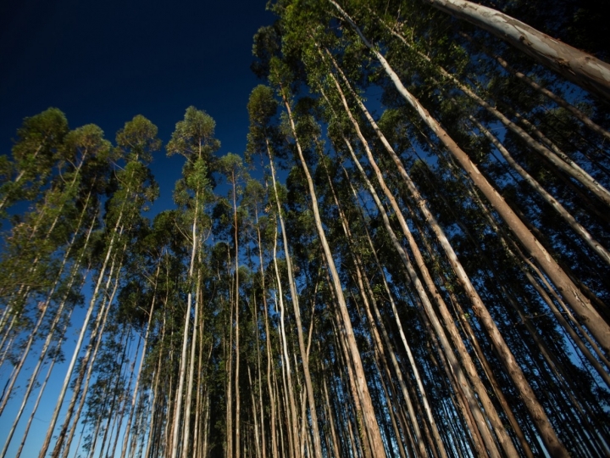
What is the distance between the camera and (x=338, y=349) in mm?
13906

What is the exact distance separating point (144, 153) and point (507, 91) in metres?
18.2

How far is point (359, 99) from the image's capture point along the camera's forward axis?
7801 mm

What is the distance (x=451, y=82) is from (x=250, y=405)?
71.7ft

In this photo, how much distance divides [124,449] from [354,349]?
61.0ft

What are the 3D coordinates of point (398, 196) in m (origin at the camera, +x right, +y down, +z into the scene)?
(4.30, -1.50, 11.65)

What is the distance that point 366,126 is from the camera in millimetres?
11469

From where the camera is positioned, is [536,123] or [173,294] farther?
[173,294]

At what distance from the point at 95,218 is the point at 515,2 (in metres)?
20.3

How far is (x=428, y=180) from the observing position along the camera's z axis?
10523 mm

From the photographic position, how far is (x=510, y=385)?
1152 cm

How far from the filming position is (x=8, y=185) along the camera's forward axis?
8891 mm

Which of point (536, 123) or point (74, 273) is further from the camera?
point (74, 273)

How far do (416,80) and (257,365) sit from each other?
1651 cm

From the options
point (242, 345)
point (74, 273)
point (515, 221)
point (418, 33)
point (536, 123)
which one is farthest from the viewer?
point (242, 345)

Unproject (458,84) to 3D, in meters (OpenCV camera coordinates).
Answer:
(4.18, -3.92, 6.89)

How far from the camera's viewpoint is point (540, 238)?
864 cm

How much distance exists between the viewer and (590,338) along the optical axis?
8.28 metres

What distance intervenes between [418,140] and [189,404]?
1362 centimetres

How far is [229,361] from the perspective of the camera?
49.4ft

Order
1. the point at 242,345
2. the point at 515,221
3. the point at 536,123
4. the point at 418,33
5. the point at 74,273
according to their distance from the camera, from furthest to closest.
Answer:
the point at 242,345, the point at 74,273, the point at 536,123, the point at 418,33, the point at 515,221

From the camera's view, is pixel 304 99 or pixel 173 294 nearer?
pixel 304 99

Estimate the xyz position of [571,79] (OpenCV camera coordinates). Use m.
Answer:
(2.13, -1.20, 2.03)
